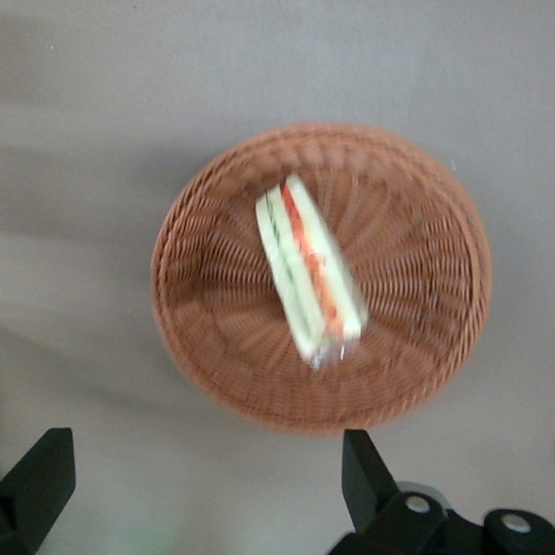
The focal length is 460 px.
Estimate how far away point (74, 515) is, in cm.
59.8
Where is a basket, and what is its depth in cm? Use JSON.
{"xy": [403, 220], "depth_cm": 40.7}
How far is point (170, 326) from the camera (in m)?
0.43
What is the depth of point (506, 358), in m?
0.46
